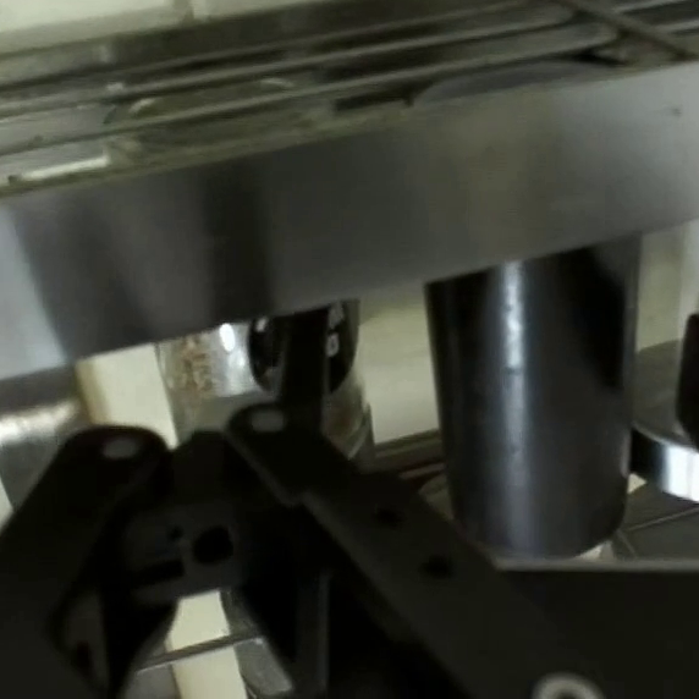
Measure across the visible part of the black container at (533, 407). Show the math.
True span ≈ 3.4 cm
Edge pixels: (439, 416), (626, 395)
Span in the image = √((626 − 439)² + (416 − 395)²) = 188 px
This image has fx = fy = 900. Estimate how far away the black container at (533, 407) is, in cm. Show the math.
Distance = focal length × true span ÷ span in the image = 900 × 3.4 ÷ 188 = 16.3 cm
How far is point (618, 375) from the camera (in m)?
0.161
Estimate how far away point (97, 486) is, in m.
0.105
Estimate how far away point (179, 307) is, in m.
0.118
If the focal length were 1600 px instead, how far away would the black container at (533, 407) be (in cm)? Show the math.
Distance = focal length × true span ÷ span in the image = 1600 × 3.4 ÷ 188 = 28.9 cm
